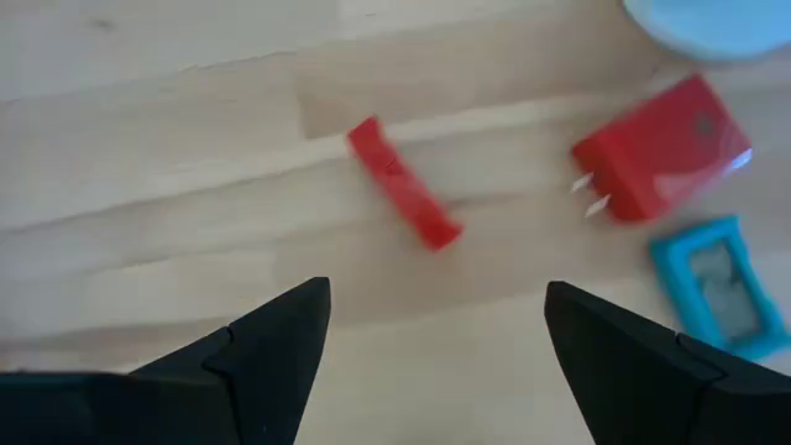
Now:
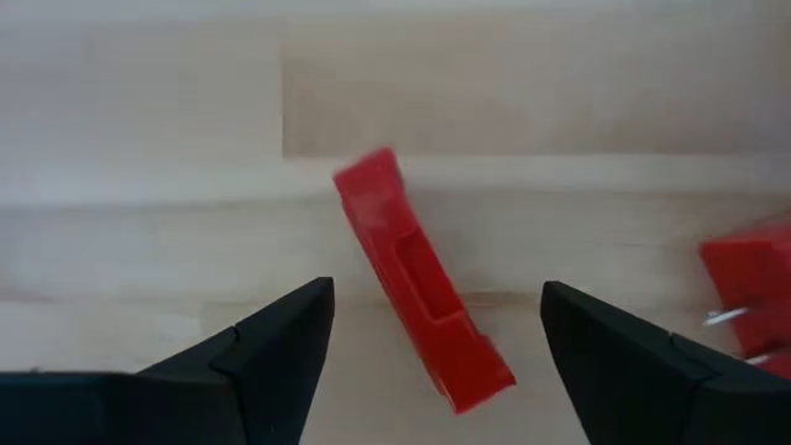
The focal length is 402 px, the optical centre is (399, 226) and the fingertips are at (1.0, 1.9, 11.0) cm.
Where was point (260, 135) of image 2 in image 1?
[286, 125]
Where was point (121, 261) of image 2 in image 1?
[209, 223]
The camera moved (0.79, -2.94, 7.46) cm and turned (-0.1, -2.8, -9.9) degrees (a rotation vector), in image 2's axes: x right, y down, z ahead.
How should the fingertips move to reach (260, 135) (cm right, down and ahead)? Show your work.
In image 1: (286, 125)
Lens distortion: small
Corrected for the turn = (286, 125) rotated by (0.1, 2.8, 9.9) degrees = (326, 109)
Shift in x = 326 - 260 = 66 px
Pixels from centre = 326 - 399 = -73 px
Depth = (focal length · move right - pixels from centre · move ahead) / shift = (402 · 0.79 - (-73) · 7.46) / 66 = (317.58 - (-544.58)) / 66 = 862.16 / 66 = 13.1 cm
Right of the camera = (x - centre x) · depth / focal length = (260 - 399) · 13.1 / 402 = -4.5 cm
Down from the camera = (y - centre y) · depth / focal length = (135 - 226) · 13.1 / 402 = -3.0 cm
Offset = (right, down, depth) - fingertips = (-4.5, -3.0, 13.1) - (1.0, 1.9, 11.0) = (-5.5, -4.9, 2.1) cm
Is that point where the fingertips would close? no
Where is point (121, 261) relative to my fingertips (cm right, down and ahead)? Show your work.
In image 1: (209, 223)
Lens distortion: small
Corrected for the turn = (209, 223) rotated by (0.1, 2.8, 9.9) degrees = (236, 192)
Shift in x = 236 - 121 = 115 px
Pixels from centre = 236 - 399 = -163 px
Depth = (focal length · move right - pixels from centre · move ahead) / shift = (402 · 0.79 - (-163) · 7.46) / 115 = (317.58 - (-1215.98)) / 115 = 1533.56 / 115 = 13.3 cm
Right of the camera = (x - centre x) · depth / focal length = (121 - 399) · 13.3 / 402 = -9.2 cm
Down from the camera = (y - centre y) · depth / focal length = (261 - 226) · 13.3 / 402 = 1.2 cm
Offset = (right, down, depth) - fingertips = (-9.2, 1.2, 13.3) - (1.0, 1.9, 11.0) = (-10.2, -0.7, 2.3) cm
Is that point where the fingertips would close? no
